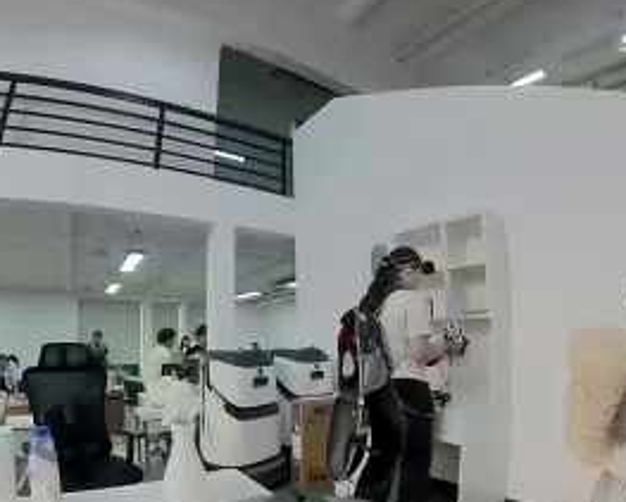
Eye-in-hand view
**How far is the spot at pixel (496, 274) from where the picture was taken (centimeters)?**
214.4

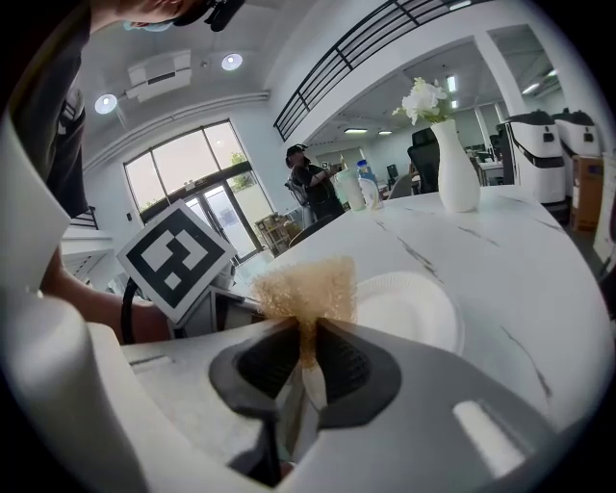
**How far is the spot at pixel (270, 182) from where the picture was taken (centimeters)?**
400.9

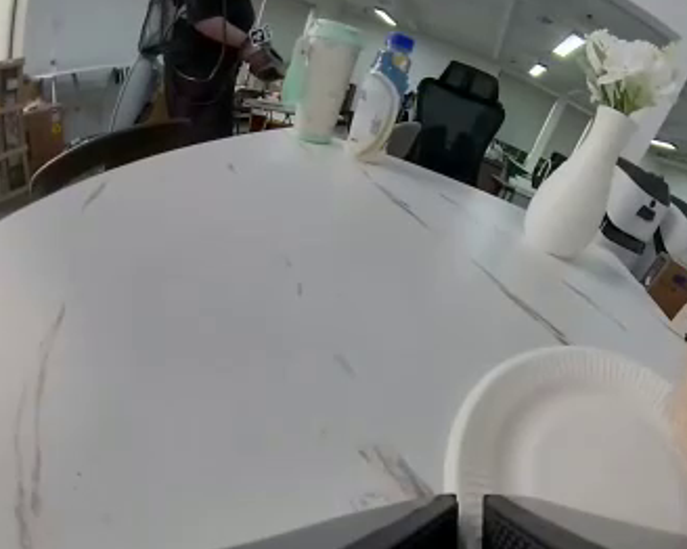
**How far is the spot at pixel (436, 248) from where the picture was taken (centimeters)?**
29.1

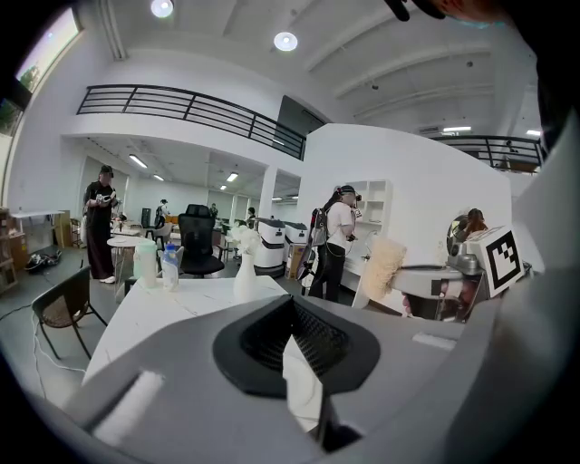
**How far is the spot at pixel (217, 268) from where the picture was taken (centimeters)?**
149.6

